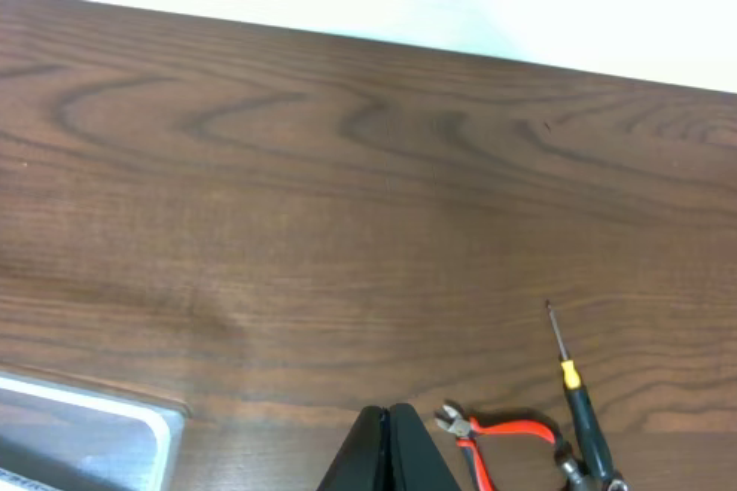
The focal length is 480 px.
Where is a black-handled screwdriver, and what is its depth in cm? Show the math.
Location: (590, 438)
Edges: (546, 304), (605, 482)
Apparent size = √((605 − 546)² + (482 − 304)²) = 188 px
Physical size ≈ 15.4 cm
Distance = focal length × physical size ÷ apparent size = 480 × 15.4 ÷ 188 = 39.3 cm
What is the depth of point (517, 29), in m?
0.43
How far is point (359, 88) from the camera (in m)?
0.44
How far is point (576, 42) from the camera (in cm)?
44.7
